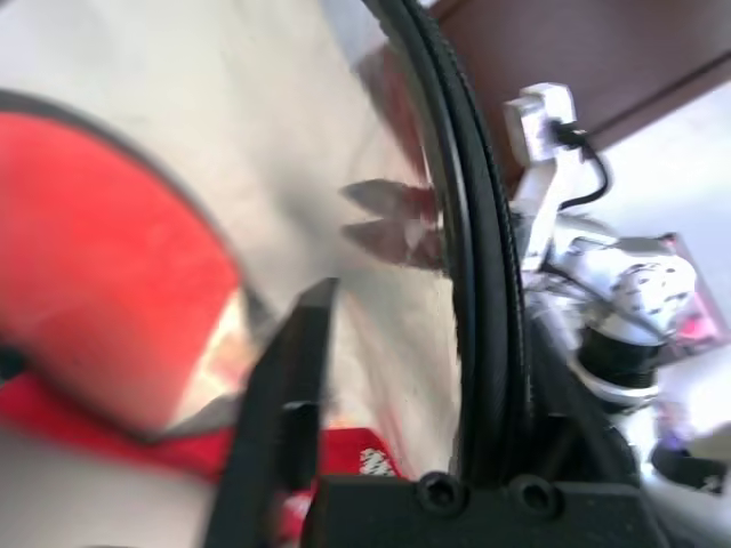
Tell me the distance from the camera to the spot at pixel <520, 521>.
~5.8cm.
